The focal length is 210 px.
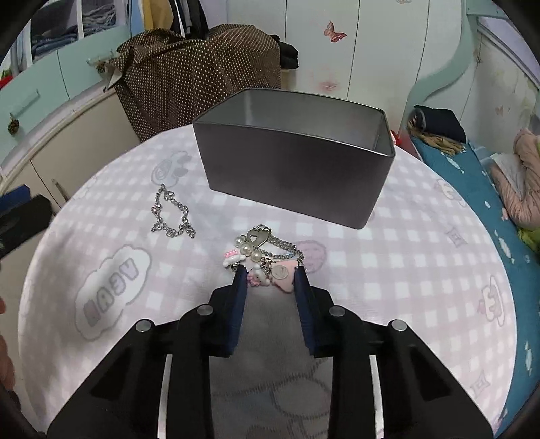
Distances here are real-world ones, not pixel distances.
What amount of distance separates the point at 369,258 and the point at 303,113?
0.15 meters

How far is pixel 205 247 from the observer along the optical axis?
146 millimetres

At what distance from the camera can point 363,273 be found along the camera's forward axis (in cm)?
12.9

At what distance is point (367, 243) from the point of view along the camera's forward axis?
144mm

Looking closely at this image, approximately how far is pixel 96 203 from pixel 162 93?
56.1 centimetres

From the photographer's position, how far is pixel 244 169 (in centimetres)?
15.1

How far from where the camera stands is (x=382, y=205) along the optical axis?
16.8 centimetres

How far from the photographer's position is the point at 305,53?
2.907 feet

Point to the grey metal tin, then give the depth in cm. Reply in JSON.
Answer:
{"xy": [294, 169], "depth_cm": 13.3}

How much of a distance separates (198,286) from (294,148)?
0.351ft

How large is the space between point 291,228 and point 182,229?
8.6 centimetres

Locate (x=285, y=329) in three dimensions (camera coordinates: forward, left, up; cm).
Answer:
(10.9, -0.9, -6.3)

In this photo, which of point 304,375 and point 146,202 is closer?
point 304,375

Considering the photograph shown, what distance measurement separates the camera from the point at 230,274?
132mm

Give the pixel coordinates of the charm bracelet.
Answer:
(262, 262)

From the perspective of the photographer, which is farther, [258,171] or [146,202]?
[146,202]

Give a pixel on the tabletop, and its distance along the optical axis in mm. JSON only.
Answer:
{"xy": [405, 270], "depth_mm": 127}

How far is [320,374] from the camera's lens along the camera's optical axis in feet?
0.29

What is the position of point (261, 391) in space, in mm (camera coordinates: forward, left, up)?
(85, 4, -93)

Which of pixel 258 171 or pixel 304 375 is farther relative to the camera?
pixel 258 171
